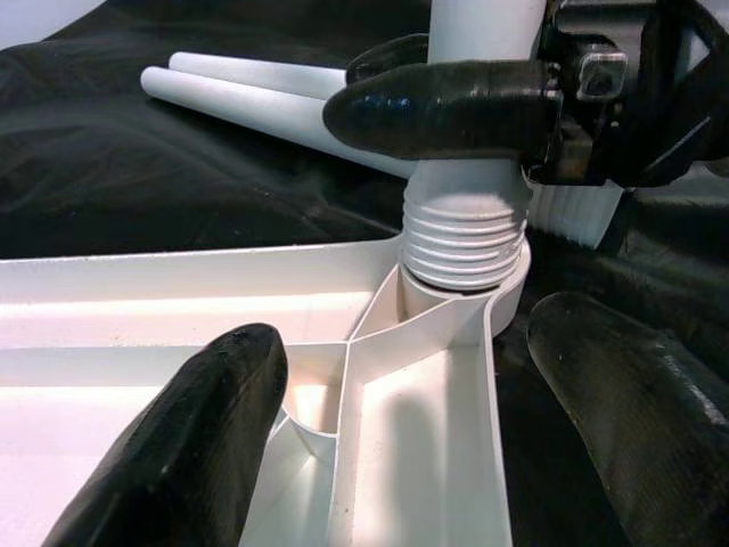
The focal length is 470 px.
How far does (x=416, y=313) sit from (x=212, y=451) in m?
0.132

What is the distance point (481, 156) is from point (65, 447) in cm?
18.4

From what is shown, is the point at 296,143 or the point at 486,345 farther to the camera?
the point at 296,143

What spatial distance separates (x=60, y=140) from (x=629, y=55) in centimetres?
32.3

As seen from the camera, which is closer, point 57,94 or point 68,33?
point 57,94

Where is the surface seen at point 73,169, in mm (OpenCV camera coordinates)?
(-184, -67, 275)

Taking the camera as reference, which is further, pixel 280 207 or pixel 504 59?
pixel 280 207

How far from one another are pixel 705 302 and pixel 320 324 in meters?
0.168

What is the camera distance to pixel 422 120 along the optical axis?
124 millimetres

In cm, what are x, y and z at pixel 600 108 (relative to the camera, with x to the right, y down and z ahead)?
(6.3, -4.7, 12.5)

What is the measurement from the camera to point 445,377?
176 mm

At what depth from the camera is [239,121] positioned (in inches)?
11.83

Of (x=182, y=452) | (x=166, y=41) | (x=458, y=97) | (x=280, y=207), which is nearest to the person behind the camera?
(x=182, y=452)

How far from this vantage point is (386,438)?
0.166 metres

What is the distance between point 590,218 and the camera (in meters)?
0.204

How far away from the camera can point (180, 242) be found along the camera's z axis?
232mm

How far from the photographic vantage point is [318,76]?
294 millimetres

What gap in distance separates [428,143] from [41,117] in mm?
314

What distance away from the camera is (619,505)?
74 mm

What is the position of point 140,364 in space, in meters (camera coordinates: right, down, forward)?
(-0.093, 0.034, 0.181)

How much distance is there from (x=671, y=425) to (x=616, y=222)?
0.190 meters

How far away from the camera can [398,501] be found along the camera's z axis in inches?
5.97

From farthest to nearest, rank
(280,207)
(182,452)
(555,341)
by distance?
(280,207) > (555,341) > (182,452)
